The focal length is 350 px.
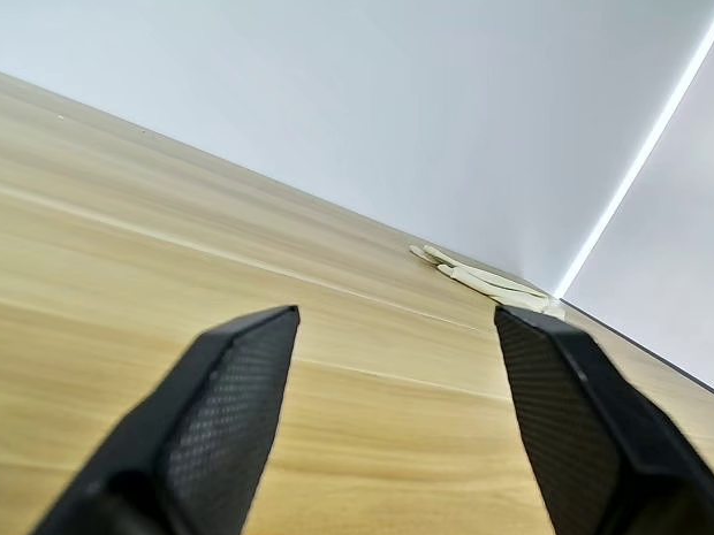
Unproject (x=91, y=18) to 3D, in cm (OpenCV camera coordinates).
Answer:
(-37.3, -34.9, 51.1)

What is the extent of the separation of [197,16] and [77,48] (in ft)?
0.584

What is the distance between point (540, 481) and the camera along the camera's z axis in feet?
0.234

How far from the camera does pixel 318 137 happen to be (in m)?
0.641

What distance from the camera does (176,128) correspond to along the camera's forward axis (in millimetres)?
590

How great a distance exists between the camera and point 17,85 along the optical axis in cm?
51.4

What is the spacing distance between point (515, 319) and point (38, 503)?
0.148 metres

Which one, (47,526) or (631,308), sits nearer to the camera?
(47,526)

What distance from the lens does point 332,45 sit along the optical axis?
59.0 centimetres

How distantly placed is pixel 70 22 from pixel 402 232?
24.64 inches

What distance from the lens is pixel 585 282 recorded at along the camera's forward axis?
2.754ft

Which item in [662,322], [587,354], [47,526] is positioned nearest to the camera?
[47,526]

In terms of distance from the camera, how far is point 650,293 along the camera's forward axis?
2.455ft

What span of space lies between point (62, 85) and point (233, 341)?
0.689 meters

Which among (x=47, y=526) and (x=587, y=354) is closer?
(x=47, y=526)

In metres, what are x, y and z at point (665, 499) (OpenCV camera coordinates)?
(0.044, 0.033, 0.046)

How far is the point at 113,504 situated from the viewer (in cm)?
4.4

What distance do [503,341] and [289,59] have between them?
0.622 m

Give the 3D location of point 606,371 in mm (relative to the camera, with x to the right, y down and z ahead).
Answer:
(44, 18, 61)

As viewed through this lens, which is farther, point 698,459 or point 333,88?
point 333,88

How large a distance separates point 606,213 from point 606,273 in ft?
0.480

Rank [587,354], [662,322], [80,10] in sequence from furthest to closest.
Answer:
[662,322]
[80,10]
[587,354]

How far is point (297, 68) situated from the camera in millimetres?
592
